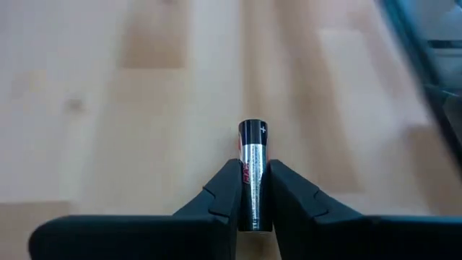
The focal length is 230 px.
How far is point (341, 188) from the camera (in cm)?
9.9
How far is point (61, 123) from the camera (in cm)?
10.5
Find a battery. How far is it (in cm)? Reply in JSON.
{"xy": [253, 170], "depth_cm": 8.6}
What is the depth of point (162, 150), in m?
0.103
